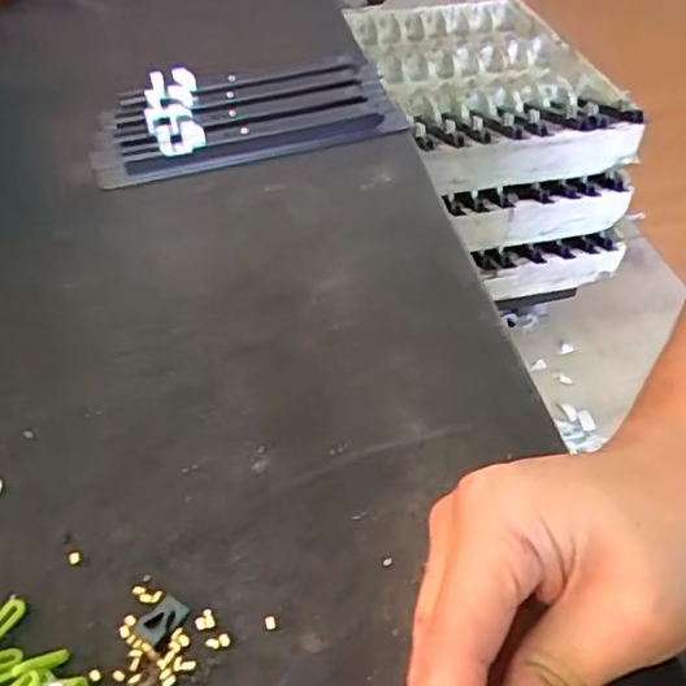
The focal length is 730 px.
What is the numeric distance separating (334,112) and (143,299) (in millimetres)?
193

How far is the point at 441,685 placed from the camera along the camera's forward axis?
203 mm

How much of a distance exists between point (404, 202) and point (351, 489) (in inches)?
7.83

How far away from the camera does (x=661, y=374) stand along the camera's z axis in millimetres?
280

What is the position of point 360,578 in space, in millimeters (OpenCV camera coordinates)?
(7, 92, 284)

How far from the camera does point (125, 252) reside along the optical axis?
410 mm

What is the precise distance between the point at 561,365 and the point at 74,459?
109.0 centimetres

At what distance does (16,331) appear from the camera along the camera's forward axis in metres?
0.370

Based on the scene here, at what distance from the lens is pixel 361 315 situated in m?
0.380

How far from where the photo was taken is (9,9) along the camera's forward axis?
0.625m

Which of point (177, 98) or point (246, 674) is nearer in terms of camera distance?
point (246, 674)

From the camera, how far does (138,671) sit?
260 millimetres

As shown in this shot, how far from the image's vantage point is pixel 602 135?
1.060 metres

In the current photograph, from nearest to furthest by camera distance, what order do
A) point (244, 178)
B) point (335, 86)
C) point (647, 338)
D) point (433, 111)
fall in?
point (244, 178) < point (335, 86) < point (433, 111) < point (647, 338)

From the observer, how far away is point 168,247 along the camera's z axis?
41.7cm

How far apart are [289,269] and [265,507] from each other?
0.147 m

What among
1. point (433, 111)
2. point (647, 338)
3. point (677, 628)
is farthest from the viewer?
point (647, 338)

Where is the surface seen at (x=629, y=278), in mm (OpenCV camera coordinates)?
(550, -124, 1394)

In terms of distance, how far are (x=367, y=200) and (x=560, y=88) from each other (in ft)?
2.942

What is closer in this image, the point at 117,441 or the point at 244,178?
the point at 117,441

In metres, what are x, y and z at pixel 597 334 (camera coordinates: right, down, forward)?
(0.469, -0.016, 1.338)

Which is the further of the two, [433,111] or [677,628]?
[433,111]

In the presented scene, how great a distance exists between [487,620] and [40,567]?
18.0 cm
